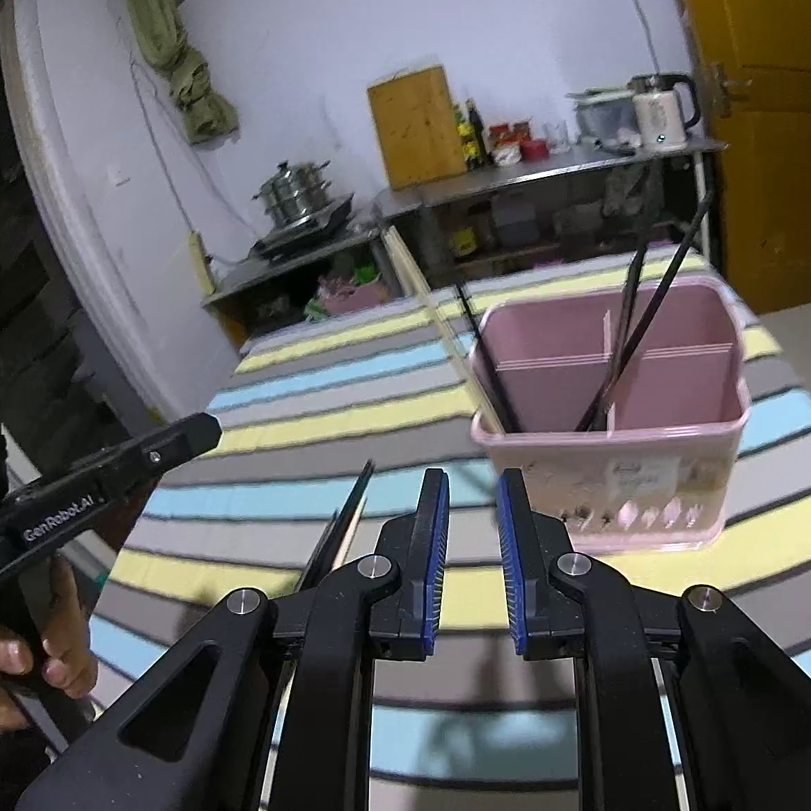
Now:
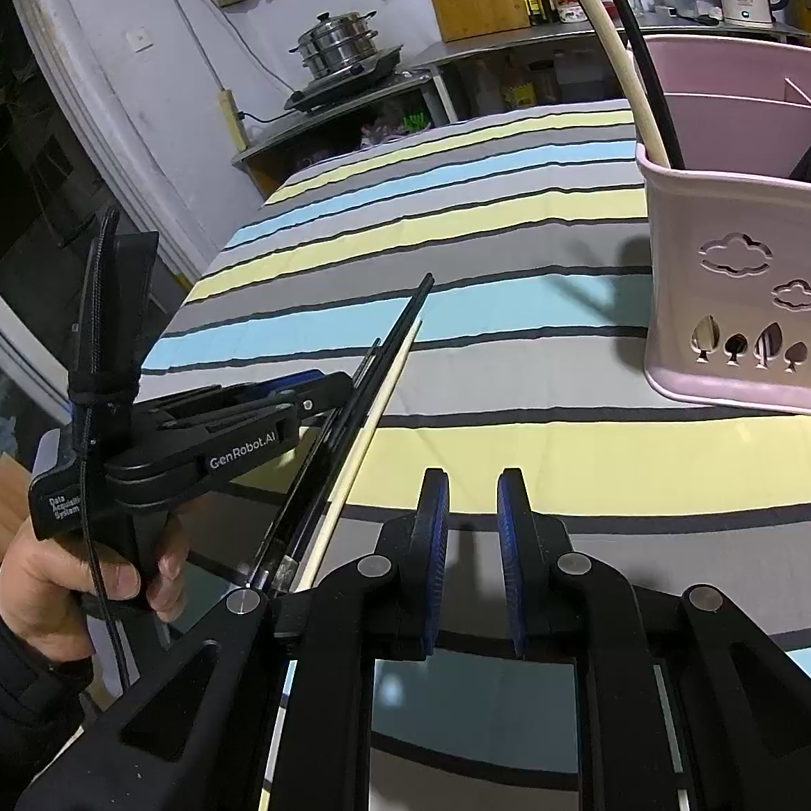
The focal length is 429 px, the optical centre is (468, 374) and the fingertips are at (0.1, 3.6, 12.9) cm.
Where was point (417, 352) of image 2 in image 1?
[365, 522]
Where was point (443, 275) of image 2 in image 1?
[382, 460]
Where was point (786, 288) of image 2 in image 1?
[581, 484]
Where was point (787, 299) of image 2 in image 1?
[584, 490]
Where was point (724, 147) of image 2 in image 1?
[541, 396]
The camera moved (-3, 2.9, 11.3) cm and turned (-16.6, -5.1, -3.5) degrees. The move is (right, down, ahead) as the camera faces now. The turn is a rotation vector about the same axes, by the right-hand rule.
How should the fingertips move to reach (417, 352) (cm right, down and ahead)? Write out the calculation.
In image 1: (365, 522)
Lens distortion: too large to triangulate
Estimated depth ~ 25.0 cm
Right of the camera = (x - centre x) * depth / focal length = (417 - 468) * 25.0 / 429 = -3.0 cm
Down from the camera = (y - centre y) * depth / focal length = (352 - 374) * 25.0 / 429 = -1.3 cm
From the fingertips = (right, down, depth) - fingertips = (-3.0, -1.3, 25.0) - (0.1, 3.6, 12.9) = (-3.1, -4.9, 12.1) cm
Between the fingers? no
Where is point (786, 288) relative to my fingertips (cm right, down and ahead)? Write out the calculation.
In image 1: (581, 484)
Lens distortion: too large to triangulate
Estimated depth ~ 11.7 cm
Right of the camera ~ 11.1 cm
Down from the camera ~ -3.0 cm
From the fingertips = (right, down, depth) - fingertips = (11.1, -3.0, 11.7) - (0.1, 3.6, 12.9) = (11.0, -6.6, -1.2) cm
Between the fingers? no
